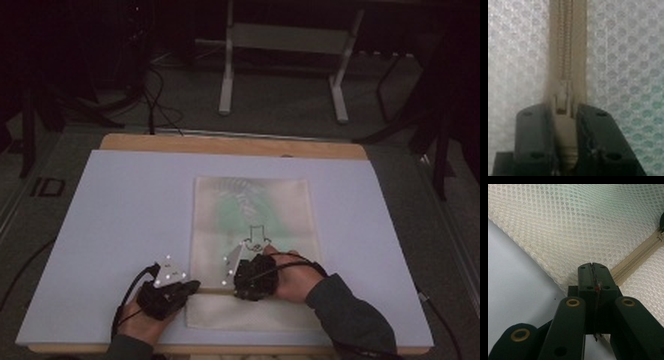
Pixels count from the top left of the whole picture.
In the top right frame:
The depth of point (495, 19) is 11.7cm.
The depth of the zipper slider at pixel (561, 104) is 9.9cm.
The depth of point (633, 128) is 12.1cm.
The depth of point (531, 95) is 10.1cm.
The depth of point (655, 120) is 12.2cm.
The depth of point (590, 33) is 10.3cm.
